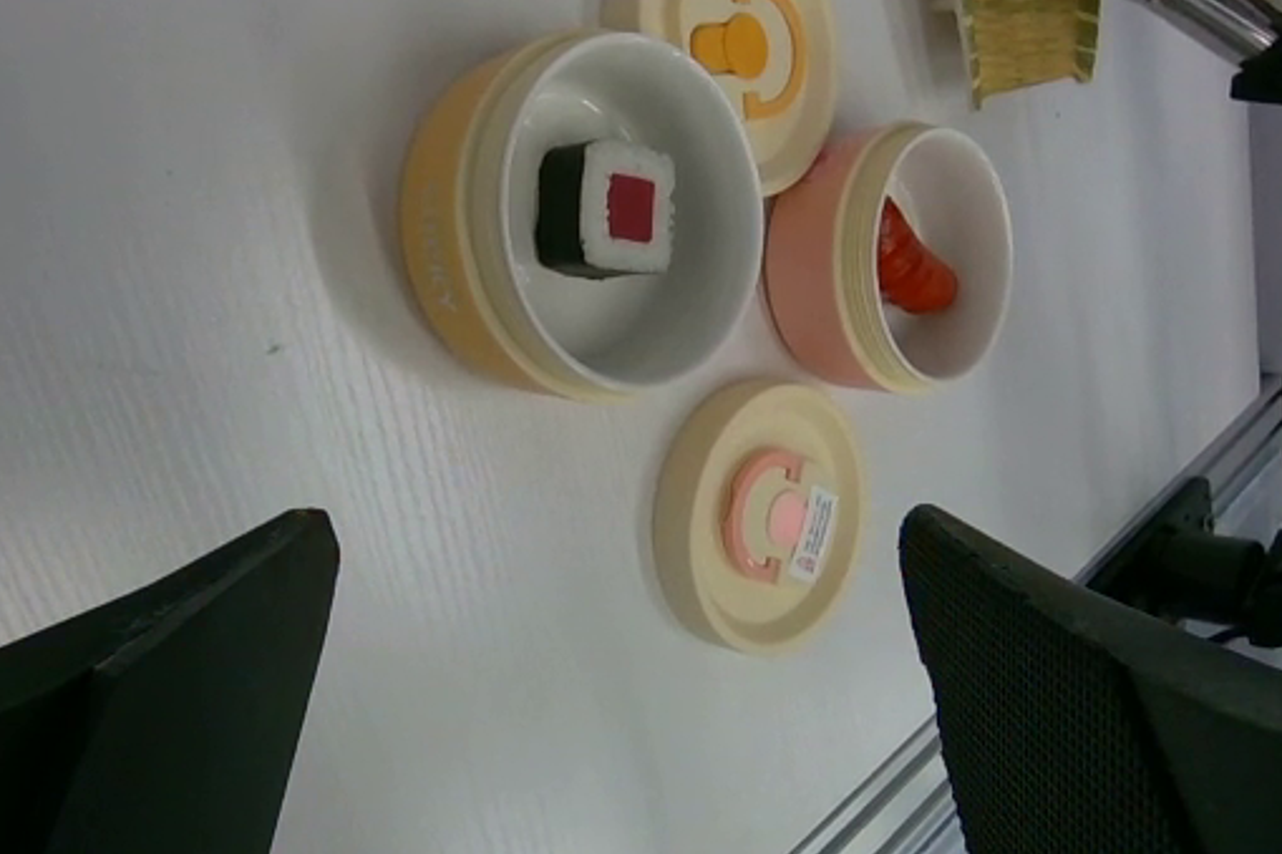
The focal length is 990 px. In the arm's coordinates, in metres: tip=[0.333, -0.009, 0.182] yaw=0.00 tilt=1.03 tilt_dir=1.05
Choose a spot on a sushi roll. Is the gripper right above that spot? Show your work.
Sushi roll: at (603, 227)
Spot straight below the gripper: (241, 463)
Offset right in the picture ≈ 0.103 m
Offset up in the picture ≈ 0.071 m
Picture right, in the arm's axes = (cos(yaw), sin(yaw)) = (cos(0.00), sin(0.00)) = (1.000, 0.000)
Picture up, in the arm's axes = (-sin(yaw), cos(yaw)) = (0.000, 1.000)
Move = offset right × picture right + offset up × picture up = 0.103 × (1.000, 0.000) + 0.071 × (0.000, 1.000) = (0.103, 0.071) m
New position = tip + move = (0.333, -0.009) + (0.103, 0.071) = (0.436, 0.062) m
Distance to move = √(0.103² + 0.071²) = 0.125 m
Lined up (within 0.02 m)? 0.125 ≥ 0.02, so no
